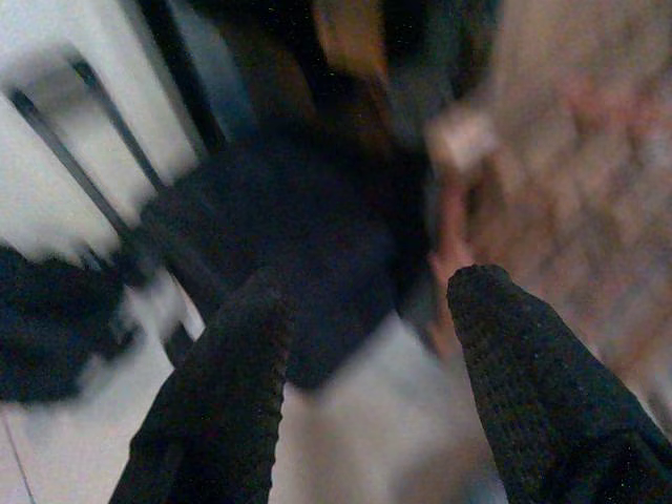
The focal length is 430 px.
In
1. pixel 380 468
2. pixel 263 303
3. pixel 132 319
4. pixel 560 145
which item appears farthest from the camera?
pixel 132 319

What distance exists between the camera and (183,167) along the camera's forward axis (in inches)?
29.74

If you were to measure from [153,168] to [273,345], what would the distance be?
2.991 ft

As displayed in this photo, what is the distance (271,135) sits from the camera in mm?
786

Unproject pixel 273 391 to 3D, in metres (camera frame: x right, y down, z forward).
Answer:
(-0.012, 0.027, 0.081)

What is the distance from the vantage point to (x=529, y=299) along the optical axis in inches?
3.09

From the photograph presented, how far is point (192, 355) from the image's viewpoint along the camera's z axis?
0.229 feet

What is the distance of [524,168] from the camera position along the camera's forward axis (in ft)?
1.141

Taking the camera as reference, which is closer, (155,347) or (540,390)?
(540,390)

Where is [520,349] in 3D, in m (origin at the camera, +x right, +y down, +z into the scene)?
(0.030, 0.016, 0.070)

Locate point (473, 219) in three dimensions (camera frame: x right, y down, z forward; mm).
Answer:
(137, -32, 436)

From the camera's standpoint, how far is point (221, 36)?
852 millimetres

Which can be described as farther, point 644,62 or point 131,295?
point 131,295

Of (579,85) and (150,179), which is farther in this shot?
(150,179)

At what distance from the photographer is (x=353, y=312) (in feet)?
1.969

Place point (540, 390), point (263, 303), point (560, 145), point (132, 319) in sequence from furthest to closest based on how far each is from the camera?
point (132, 319), point (560, 145), point (263, 303), point (540, 390)

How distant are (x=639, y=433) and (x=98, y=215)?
95.9 centimetres

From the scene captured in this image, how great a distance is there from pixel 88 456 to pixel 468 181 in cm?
71.1

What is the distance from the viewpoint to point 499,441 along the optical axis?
0.261ft

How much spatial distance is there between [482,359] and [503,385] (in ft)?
0.036

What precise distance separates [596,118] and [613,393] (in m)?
0.357

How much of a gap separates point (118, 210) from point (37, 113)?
0.733 feet

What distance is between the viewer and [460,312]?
102 mm
